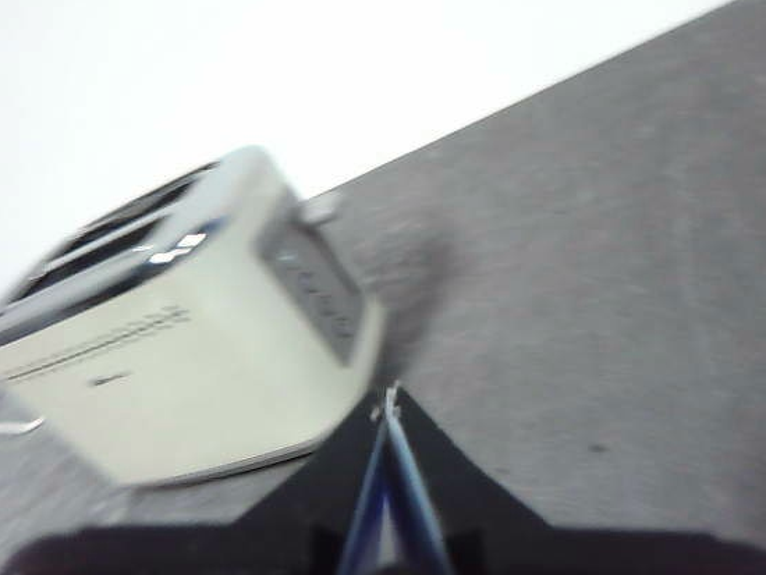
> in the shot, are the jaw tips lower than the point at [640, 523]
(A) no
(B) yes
A
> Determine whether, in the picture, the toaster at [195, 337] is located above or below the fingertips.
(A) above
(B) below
A
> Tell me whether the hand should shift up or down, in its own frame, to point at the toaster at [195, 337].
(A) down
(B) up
A
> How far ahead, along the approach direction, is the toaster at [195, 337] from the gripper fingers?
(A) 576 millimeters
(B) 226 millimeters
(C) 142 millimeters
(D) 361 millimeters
B
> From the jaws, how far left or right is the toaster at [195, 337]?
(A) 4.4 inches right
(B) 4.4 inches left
B
